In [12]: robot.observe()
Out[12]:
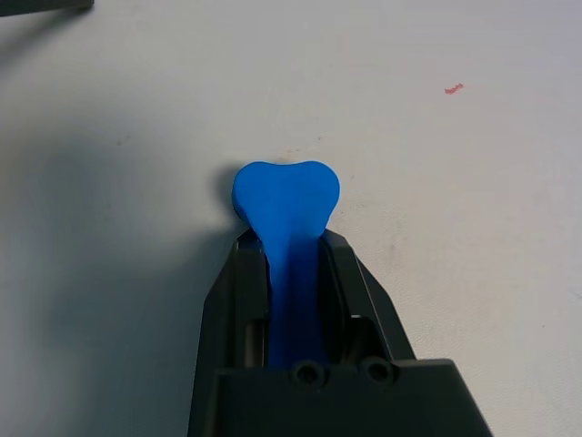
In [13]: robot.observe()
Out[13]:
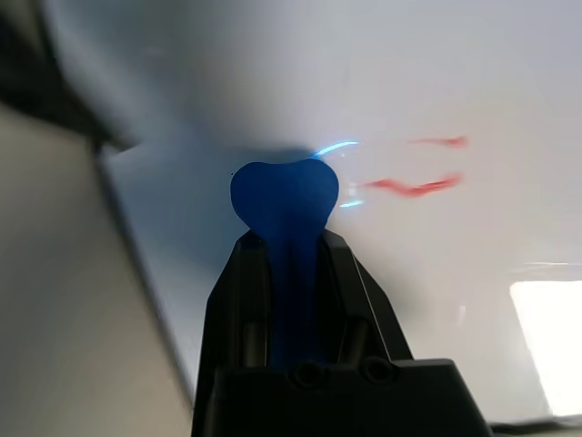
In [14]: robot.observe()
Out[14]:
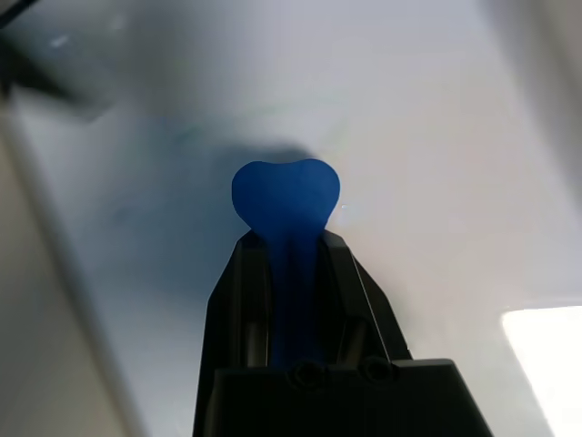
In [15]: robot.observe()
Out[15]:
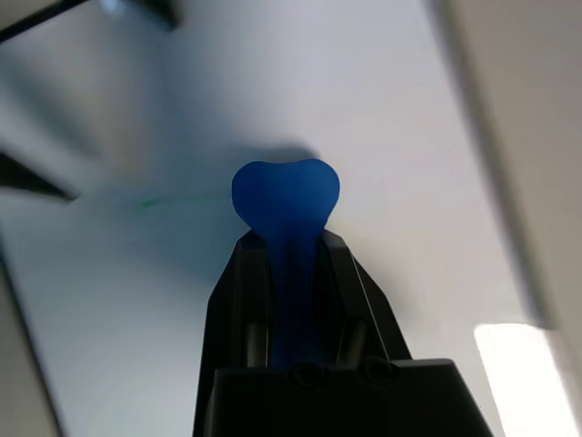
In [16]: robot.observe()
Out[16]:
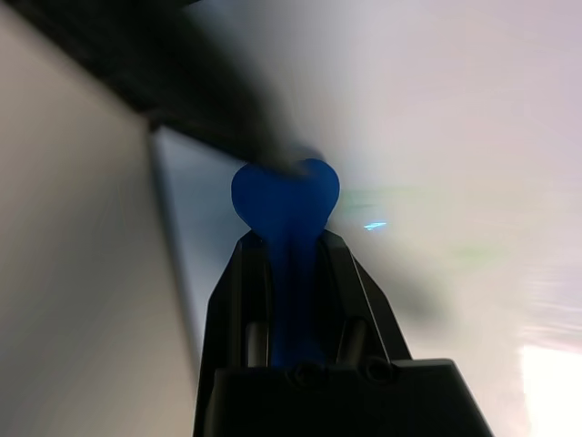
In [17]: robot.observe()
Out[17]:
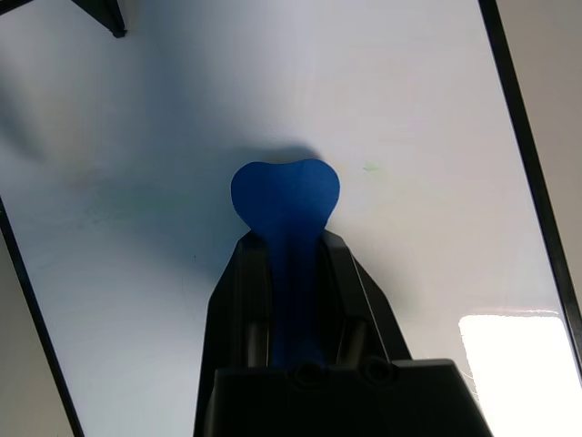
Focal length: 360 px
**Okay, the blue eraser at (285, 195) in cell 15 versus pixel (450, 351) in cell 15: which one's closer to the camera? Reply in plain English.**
In the comparison between the blue eraser at (285, 195) in cell 15 and pixel (450, 351) in cell 15, the closer to the camera is the blue eraser at (285, 195) in cell 15.

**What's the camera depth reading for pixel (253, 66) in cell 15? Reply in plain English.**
The camera depth at pixel (253, 66) in cell 15 is 14.9 cm.

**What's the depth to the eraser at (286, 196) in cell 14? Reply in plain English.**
The eraser at (286, 196) in cell 14 appears at a camera distance of 12.5 cm.

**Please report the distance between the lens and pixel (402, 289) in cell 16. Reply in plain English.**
From the lens, pixel (402, 289) in cell 16 is about 14.3 cm away.

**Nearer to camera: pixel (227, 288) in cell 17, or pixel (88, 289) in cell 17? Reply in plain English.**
Of the two, pixel (227, 288) in cell 17 and pixel (88, 289) in cell 17, the one nearest the camera is pixel (227, 288) in cell 17.

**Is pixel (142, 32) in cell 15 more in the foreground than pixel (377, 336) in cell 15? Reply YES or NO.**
NO

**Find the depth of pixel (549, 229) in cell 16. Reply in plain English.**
The image puts pixel (549, 229) in cell 16 at a depth of 12.1 cm.

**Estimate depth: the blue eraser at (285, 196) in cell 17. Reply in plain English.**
The camera depth at the blue eraser at (285, 196) in cell 17 is 12.7 cm.

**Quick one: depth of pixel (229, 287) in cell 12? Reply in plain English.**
The distance from the camera to pixel (229, 287) in cell 12 comes out to 9.6 cm.

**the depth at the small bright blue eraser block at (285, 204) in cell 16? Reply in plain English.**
The depth of the small bright blue eraser block at (285, 204) in cell 16 is 12.0 cm.

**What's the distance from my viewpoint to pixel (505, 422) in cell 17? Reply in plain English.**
Pixel (505, 422) in cell 17 sits 16.4 cm from the camera.

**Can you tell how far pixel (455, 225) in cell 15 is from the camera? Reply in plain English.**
Pixel (455, 225) in cell 15 is at a depth of 15.1 cm.

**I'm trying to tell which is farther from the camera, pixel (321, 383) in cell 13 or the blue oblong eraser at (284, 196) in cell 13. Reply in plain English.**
Checking pixel (321, 383) in cell 13 against the blue oblong eraser at (284, 196) in cell 13, the farther from the camera turns out to be the blue oblong eraser at (284, 196) in cell 13.

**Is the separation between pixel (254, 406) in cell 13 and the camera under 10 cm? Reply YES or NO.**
YES

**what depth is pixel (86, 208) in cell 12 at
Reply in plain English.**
Relative to the camera, pixel (86, 208) in cell 12 sits at a depth of 14.1 cm.

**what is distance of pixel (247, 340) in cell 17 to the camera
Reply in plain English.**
Relative to the camera, pixel (247, 340) in cell 17 sits at a depth of 8.2 cm.

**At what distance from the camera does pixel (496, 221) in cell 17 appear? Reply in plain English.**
Judging by eye, pixel (496, 221) in cell 17 is 14.6 cm from the camera.

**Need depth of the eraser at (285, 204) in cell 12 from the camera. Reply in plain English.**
From the lens, the eraser at (285, 204) in cell 12 is about 12.9 cm away.

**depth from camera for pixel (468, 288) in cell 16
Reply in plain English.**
Pixel (468, 288) in cell 16 is at a depth of 13.4 cm.

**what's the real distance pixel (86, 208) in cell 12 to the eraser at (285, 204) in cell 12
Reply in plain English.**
The eraser at (285, 204) in cell 12 lies at a distance from pixel (86, 208) in cell 12 of about 8.0 cm.

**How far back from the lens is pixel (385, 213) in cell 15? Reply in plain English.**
Relative to the camera, pixel (385, 213) in cell 15 sits at a depth of 15.2 cm.

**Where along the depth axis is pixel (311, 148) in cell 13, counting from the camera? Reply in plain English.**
Relative to the camera, pixel (311, 148) in cell 13 sits at a depth of 14.4 cm.

